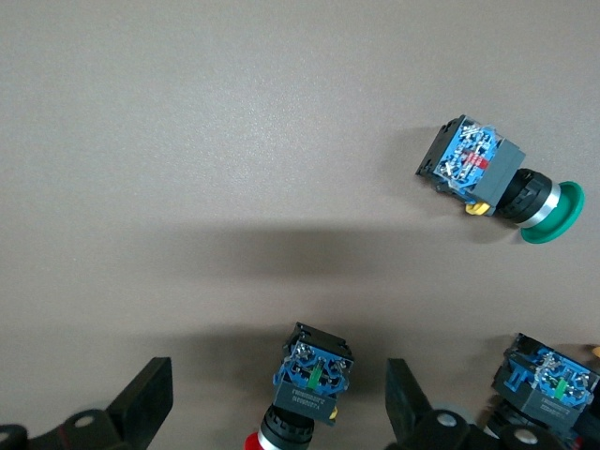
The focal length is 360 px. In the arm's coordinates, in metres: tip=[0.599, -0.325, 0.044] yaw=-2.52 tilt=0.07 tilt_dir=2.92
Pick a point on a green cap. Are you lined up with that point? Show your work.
Green cap: at (563, 216)
Spot straight below the gripper: (281, 321)
Gap right in the image: about 0.148 m
Gap up in the image: about 0.061 m
Image right, in the arm's axes = (cos(yaw), sin(yaw)) = (cos(-2.52), sin(-2.52)) = (-0.813, -0.582)
Image up, in the arm's axes = (-sin(yaw), cos(yaw)) = (0.582, -0.813)
Move = gap right * image right + gap up * image up = 0.148 * (-0.813, -0.582) + 0.061 * (0.582, -0.813) = (-0.085, -0.136) m
Target = tip + move = (0.599, -0.325) + (-0.085, -0.136) = (0.514, -0.461) m
Length of the move = sqrt((-0.085)^2 + (-0.136)^2) = 0.160 m
Lined up (within 0.02 m)? 0.160 >= 0.02, so no
